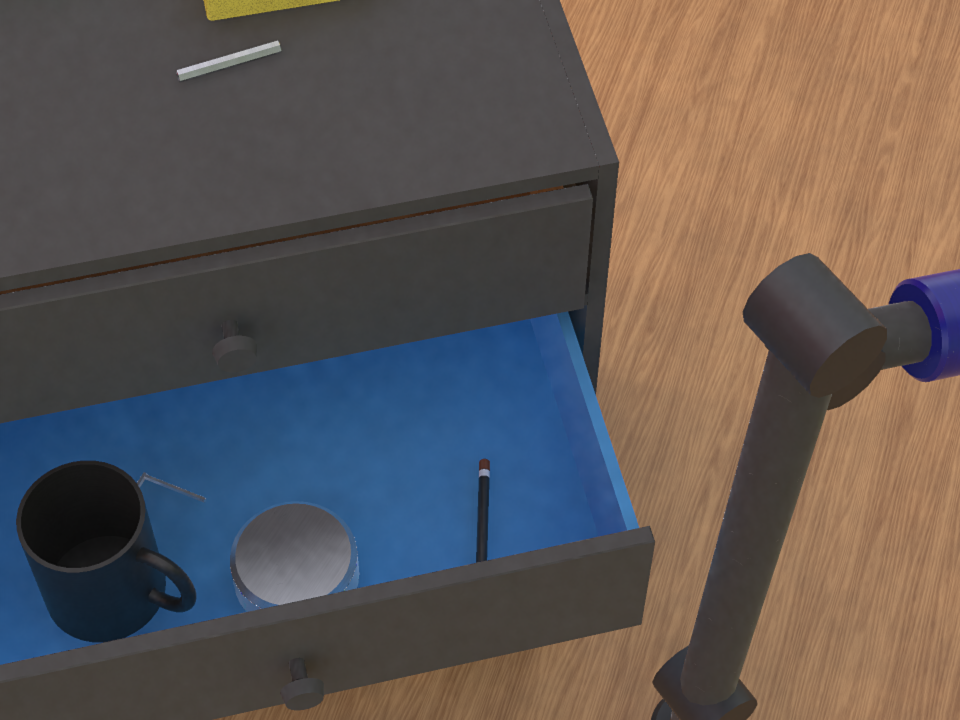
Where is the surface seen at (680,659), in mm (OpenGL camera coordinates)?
(151, -225, -1448)

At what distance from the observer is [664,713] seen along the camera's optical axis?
1.521 m

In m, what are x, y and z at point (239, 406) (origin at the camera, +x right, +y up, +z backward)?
(-0.173, -0.034, -1.387)

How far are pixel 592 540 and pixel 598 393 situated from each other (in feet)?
1.779

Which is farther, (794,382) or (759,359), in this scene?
(759,359)

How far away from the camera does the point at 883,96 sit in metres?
1.932

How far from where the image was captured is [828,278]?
41.85 inches

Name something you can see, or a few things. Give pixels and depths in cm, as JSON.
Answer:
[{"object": "pen", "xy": [483, 510], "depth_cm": 133.2}, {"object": "hex key", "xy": [169, 486], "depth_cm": 134.6}]

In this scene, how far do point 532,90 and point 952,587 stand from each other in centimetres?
66.1

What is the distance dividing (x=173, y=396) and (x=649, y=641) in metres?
0.464

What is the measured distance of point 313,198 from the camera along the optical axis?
1158mm

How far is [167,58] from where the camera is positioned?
1.221 metres

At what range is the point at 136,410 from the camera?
1.385 meters

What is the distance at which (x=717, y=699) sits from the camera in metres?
1.422

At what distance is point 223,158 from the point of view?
3.857 feet

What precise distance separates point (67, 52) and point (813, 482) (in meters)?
0.779

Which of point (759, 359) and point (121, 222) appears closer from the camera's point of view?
point (121, 222)

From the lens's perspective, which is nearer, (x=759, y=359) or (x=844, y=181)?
(x=759, y=359)
